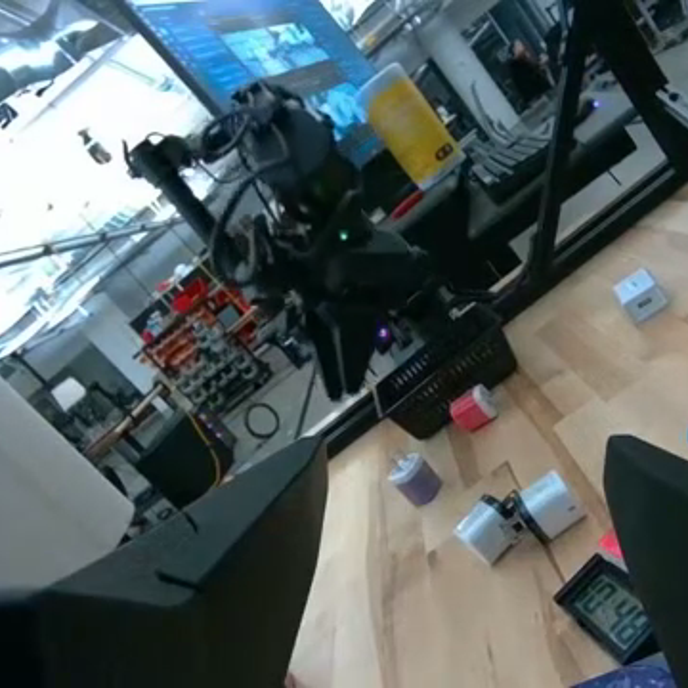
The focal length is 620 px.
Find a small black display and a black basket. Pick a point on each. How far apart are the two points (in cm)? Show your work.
Small black display: at (595, 599), depth: about 30.5 cm
Black basket: at (465, 360), depth: about 61.3 cm
Difference across the image: about 11.9 cm
Depth difference = 61.3 - 30.5 = 30.8 cm
Total distance = sqrt(difference across the image^2 + depth difference^2) = sqrt(11.9^2 + 30.8^2) = 33.0 cm
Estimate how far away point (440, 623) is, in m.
0.388
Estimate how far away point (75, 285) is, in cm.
388.4
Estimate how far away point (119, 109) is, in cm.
376.9
